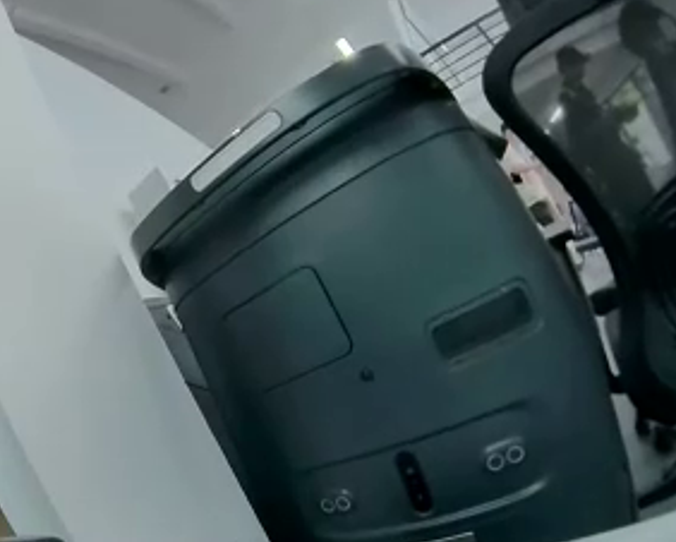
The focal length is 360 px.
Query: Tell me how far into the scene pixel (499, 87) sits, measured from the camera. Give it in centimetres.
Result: Roughly 53.6 cm.
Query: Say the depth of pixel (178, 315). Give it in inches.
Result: The depth is 20.9 in.
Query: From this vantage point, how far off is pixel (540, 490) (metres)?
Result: Roughly 0.393 m from the viewpoint.
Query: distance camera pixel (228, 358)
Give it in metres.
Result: I'd estimate 0.484 m.
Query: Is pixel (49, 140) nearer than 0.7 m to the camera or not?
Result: yes
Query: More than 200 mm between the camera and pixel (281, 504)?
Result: yes
